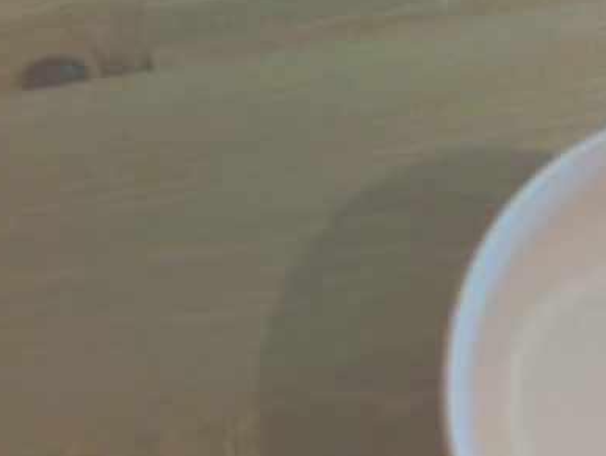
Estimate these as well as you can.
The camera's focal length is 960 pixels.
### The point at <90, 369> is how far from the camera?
24.8 cm

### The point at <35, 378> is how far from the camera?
24.7 cm

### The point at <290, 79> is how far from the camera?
26.8 cm

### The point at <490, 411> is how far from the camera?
24.4 cm

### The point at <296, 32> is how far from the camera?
27.1 cm

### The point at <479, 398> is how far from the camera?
24.3 cm

